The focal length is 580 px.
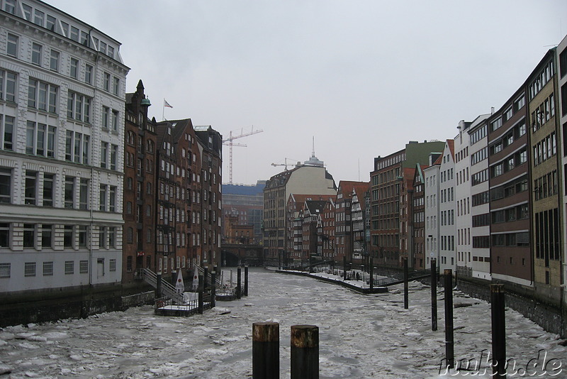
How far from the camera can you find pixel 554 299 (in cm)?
3716

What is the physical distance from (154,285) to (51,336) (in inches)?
870

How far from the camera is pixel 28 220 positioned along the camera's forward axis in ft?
130

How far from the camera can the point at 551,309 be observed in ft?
120

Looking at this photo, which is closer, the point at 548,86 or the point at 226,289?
the point at 548,86

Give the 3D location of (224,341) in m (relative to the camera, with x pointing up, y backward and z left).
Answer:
(-9.29, -35.47, 3.63)

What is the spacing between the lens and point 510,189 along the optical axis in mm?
56656

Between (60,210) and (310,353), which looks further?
(60,210)

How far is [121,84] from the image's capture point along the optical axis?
52.0 metres

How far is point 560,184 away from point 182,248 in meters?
48.3

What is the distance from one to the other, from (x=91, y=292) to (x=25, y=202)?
9.61 m

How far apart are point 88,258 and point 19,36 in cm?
1740

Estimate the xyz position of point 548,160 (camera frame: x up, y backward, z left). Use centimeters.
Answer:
(201, -4053, -1863)

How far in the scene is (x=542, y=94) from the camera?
41.7 metres

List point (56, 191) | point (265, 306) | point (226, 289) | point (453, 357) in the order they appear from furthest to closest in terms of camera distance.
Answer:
1. point (226, 289)
2. point (265, 306)
3. point (56, 191)
4. point (453, 357)

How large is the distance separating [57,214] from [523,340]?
32.6 m

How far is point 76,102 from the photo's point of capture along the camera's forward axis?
150 feet

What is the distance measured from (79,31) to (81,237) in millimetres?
16394

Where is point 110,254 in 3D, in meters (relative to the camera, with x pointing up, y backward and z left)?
(-5.54, -49.38, 14.75)

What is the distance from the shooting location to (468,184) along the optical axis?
74.4 m

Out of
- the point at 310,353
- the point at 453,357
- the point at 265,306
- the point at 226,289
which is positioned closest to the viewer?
the point at 310,353

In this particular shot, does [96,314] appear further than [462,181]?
No

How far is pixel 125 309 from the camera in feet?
164
